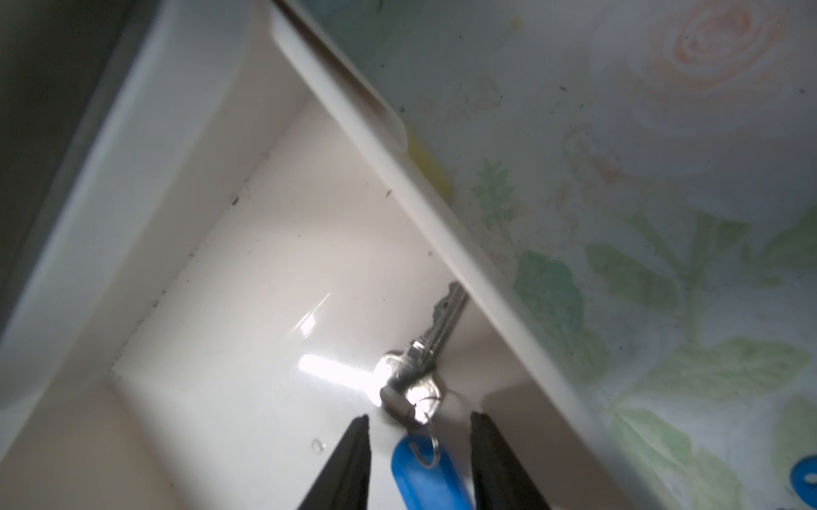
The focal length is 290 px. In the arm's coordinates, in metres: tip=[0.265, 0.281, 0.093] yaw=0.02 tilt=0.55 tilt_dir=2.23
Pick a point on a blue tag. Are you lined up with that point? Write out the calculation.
Blue tag: at (424, 472)
Spot straight below the gripper: (420, 417)
Offset right in the picture ≈ 0.003 m
Offset up in the picture ≈ -0.016 m
Picture right, in the arm's axes = (cos(yaw), sin(yaw)) = (cos(0.02), sin(0.02)) = (1.000, 0.020)
Picture up, in the arm's axes = (-sin(yaw), cos(yaw)) = (-0.020, 1.000)
Move = offset right × picture right + offset up × picture up = 0.003 × (1.000, 0.020) + (-0.016) × (-0.020, 1.000) = (0.003, -0.016) m
New position = tip + move = (0.265, 0.281) + (0.003, -0.016) = (0.268, 0.265) m
Length of the move = √(0.003² + (-0.016)²) = 0.016 m
Lined up (within 0.02 m)? 0.016 < 0.02, so yes
